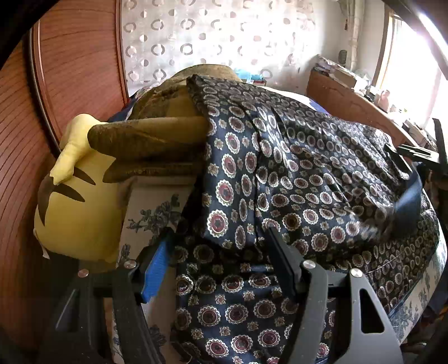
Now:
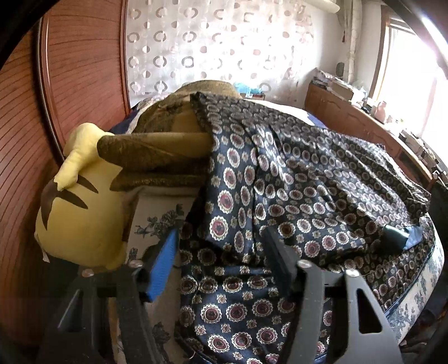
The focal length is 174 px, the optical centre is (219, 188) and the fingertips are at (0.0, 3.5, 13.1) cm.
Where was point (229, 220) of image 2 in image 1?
[229, 214]
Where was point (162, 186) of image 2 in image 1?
[155, 176]
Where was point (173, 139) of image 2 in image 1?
[166, 124]
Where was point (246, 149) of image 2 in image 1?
[247, 133]
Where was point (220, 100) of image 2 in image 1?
[218, 83]
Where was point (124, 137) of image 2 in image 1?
[115, 126]
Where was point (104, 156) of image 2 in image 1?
[95, 147]
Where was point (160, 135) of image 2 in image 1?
[152, 120]
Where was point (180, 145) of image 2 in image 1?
[174, 131]
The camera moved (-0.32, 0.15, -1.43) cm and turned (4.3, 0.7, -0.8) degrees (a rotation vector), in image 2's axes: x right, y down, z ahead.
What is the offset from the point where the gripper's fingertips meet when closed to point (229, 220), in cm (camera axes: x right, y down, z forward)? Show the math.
In image 1: (229, 214)
Lens distortion: small
With the camera's turn undone = (229, 214) rotated by (-4.3, -0.7, 0.8) degrees = (227, 228)
Disparity in y = 228 - 220 = 8 px, too small to triangulate
Depth by eye ≈ 12.3 cm
Right of the camera = (x - centre x) × depth / focal length = (229 - 219) × 12.3 / 174 = 0.7 cm
Down from the camera = (y - centre y) × depth / focal length = (220 - 188) × 12.3 / 174 = 2.3 cm
From the fingertips = (right, down, depth) - fingertips = (0.7, 2.3, 12.3) - (0.0, 3.5, 13.1) = (0.7, -1.2, -0.8) cm
Between the fingers? maybe
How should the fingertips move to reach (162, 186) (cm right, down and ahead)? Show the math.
In image 1: (155, 176)
Lens distortion: small
With the camera's turn undone = (155, 176) rotated by (-4.3, -0.7, 0.8) degrees = (153, 188)
Disparity in x = 153 - 162 = -9 px, too small to triangulate
Depth by eye ≈ 16.6 cm
Right of the camera ≈ -5.7 cm
Down from the camera ≈ -0.2 cm
From the fingertips = (right, down, depth) - fingertips = (-5.7, -0.2, 16.6) - (0.0, 3.5, 13.1) = (-5.7, -3.7, 3.5) cm
Between the fingers? no
